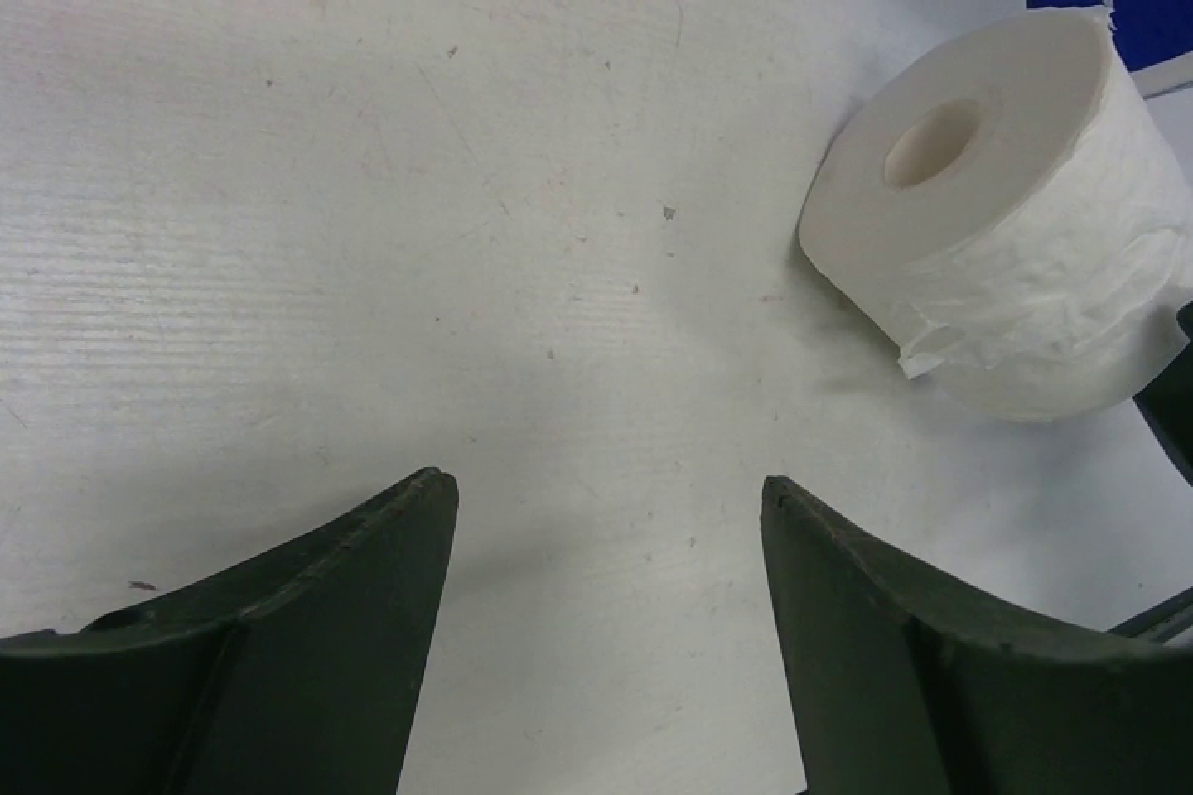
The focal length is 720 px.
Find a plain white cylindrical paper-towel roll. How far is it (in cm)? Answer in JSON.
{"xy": [1006, 231], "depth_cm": 21.0}
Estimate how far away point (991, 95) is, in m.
0.230
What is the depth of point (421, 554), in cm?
12.7
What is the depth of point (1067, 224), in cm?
21.0
